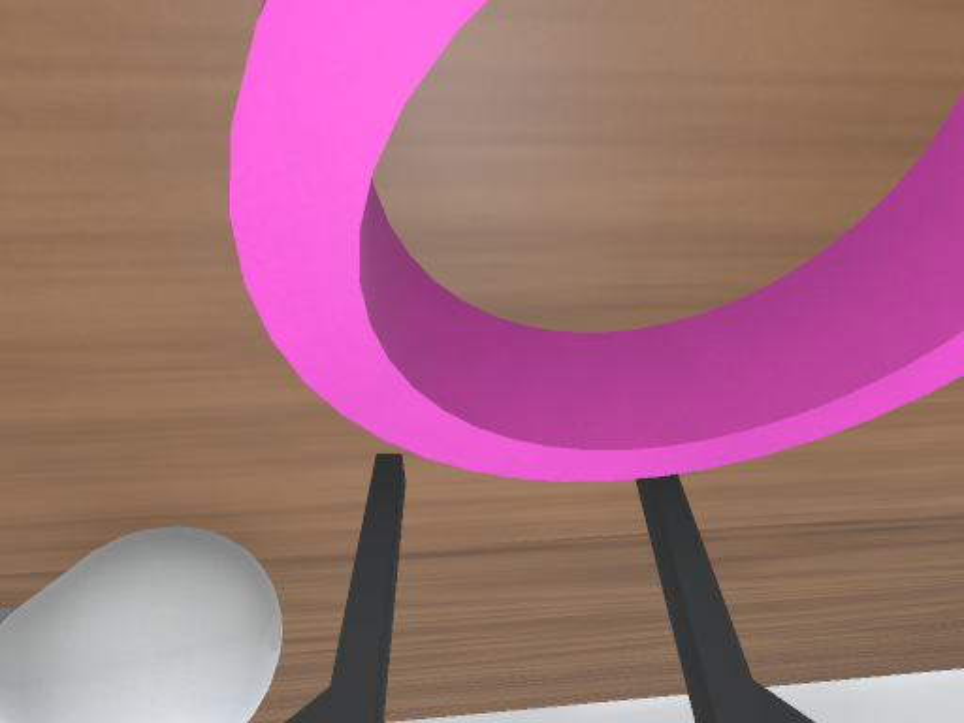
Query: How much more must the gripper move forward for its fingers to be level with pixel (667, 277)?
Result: 0.8 cm ahead.
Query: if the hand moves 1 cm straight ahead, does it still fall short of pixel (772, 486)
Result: Yep
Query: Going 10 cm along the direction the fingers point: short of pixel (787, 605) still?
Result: Nope
